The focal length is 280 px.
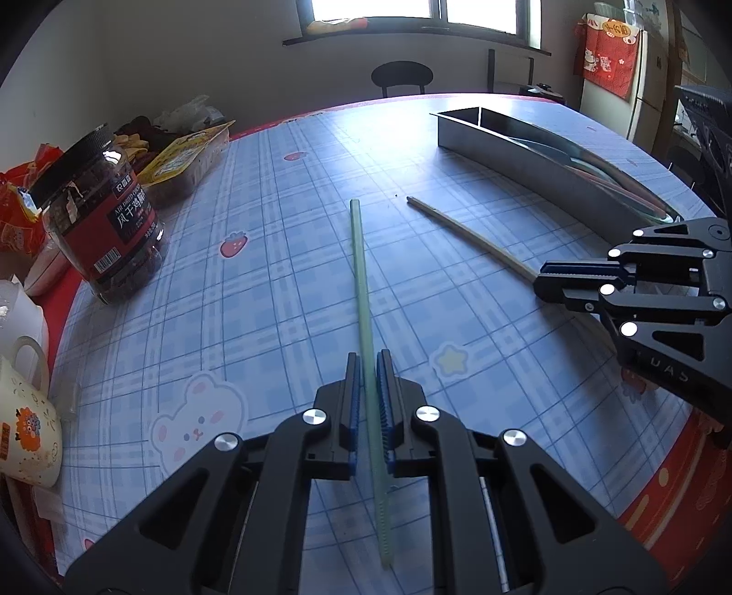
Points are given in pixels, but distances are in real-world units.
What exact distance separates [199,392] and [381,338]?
104 mm

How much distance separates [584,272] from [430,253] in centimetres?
9.7

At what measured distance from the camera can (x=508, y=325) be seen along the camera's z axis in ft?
0.446

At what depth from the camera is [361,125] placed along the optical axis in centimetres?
35.3

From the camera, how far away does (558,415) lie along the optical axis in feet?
0.333

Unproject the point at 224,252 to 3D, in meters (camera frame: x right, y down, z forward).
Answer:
(-0.110, -0.032, 0.198)

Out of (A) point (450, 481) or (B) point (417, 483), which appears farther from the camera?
(B) point (417, 483)

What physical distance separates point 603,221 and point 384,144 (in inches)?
9.63

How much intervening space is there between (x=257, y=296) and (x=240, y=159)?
0.868 feet

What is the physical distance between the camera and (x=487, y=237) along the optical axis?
181 millimetres

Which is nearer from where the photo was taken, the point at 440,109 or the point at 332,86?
the point at 440,109

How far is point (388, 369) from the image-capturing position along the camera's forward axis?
10.4cm

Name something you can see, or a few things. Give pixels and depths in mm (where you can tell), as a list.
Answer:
- round stool [401, 76]: 860 mm
- pale green chopstick [362, 284]: 160 mm
- dark snack jar [99, 215]
- yellow mug [23, 421]
- beige chopstick [467, 234]: 182 mm

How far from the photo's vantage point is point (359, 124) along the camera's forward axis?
1.168 feet

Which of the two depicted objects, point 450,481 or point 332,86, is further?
point 332,86

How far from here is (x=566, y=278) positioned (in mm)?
123

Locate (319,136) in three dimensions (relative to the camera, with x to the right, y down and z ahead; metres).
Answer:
(-0.063, -0.214, 0.338)

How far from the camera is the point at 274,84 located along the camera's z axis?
0.863 meters
